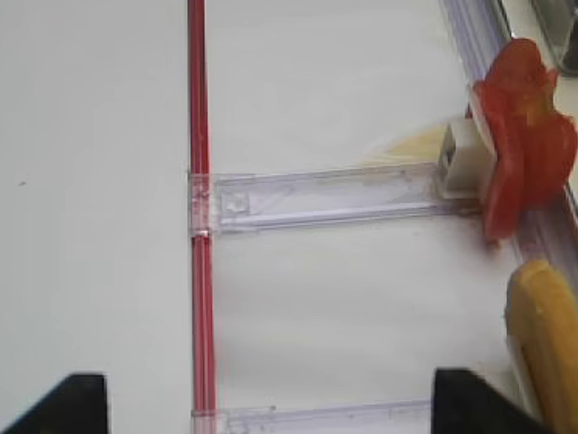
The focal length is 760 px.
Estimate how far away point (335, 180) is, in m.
0.413
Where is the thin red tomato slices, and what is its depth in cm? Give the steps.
Position in the image: (527, 148)
Edges: (521, 38), (533, 210)
Size in pixels = √((533 - 521)² + (210 - 38)²) = 172 px
Real size ≈ 9.0 cm
Depth = focal length · real size / size in pixels = 760 · 9.0 / 172 = 39.8 cm
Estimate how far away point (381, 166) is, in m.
0.417
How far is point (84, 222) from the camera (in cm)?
40.7
